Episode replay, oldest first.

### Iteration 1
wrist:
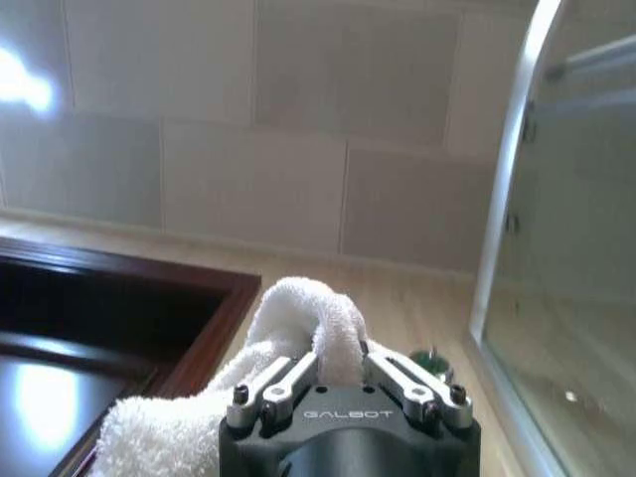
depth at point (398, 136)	0.920 meters

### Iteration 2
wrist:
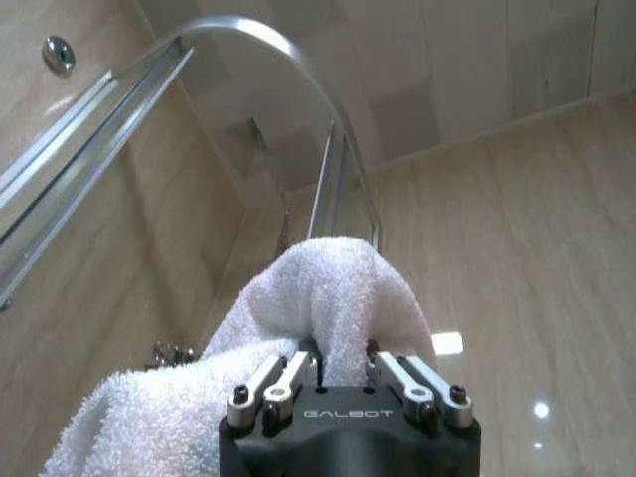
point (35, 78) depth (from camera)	0.952 meters
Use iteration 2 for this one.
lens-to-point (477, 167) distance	1.263 meters
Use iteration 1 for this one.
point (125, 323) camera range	0.816 meters
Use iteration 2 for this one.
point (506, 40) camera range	1.137 meters
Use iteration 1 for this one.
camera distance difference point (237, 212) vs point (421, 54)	0.155 meters
